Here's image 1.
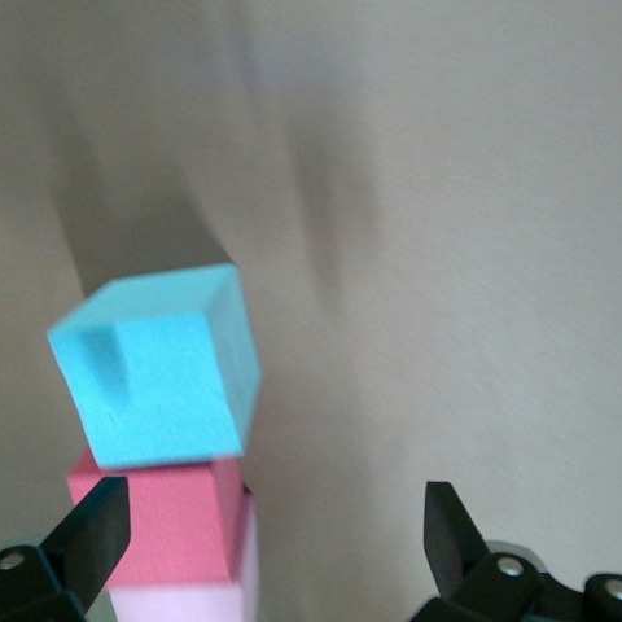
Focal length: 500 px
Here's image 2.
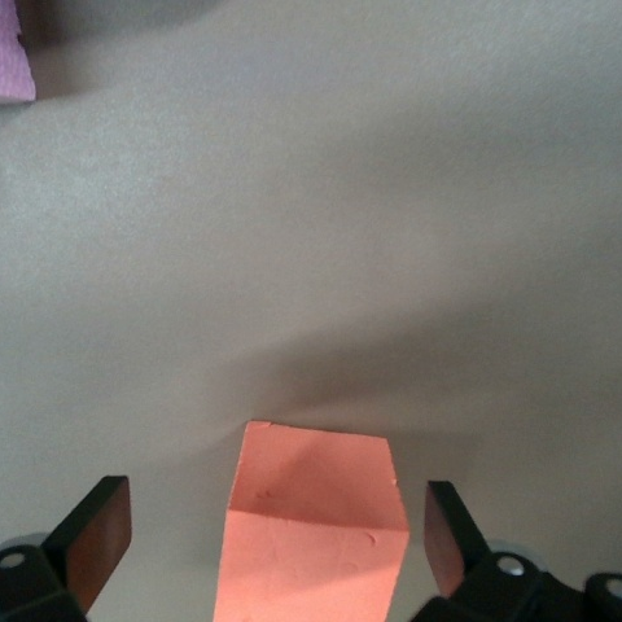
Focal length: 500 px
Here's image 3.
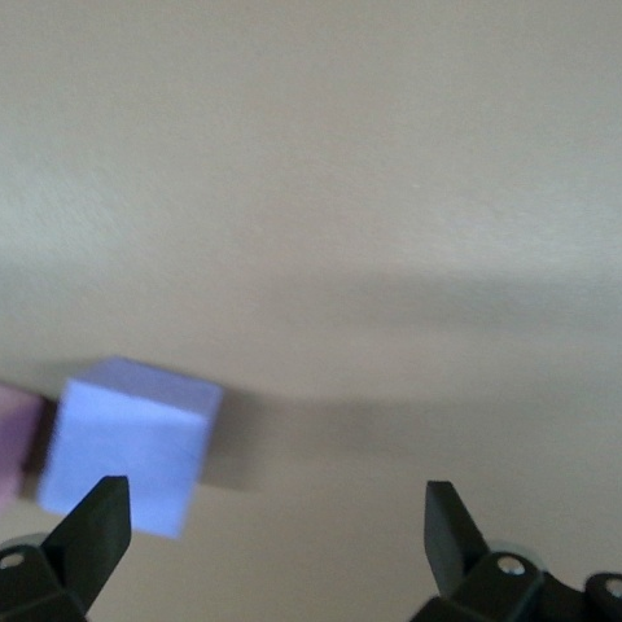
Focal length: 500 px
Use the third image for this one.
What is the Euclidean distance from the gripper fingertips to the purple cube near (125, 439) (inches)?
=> approx 3.6 inches
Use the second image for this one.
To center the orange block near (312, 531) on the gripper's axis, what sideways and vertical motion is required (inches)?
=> 0.4 inches to the right and 0.3 inches down.
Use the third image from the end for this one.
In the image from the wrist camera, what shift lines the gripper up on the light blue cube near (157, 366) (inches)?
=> Shift 1.7 inches to the left and 1.7 inches up.
